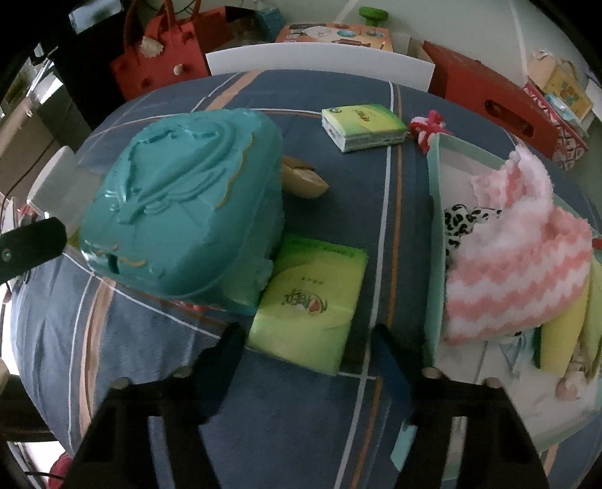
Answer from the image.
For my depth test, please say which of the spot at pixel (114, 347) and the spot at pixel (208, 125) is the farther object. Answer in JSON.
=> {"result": "spot at pixel (114, 347)"}
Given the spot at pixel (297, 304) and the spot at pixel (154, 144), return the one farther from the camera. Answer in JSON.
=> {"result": "spot at pixel (297, 304)"}
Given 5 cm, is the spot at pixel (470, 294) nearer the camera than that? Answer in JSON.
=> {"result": false}
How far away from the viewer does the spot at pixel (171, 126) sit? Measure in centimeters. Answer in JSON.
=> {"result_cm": 7.2}
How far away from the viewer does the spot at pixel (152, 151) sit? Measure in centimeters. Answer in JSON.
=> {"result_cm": 6.6}
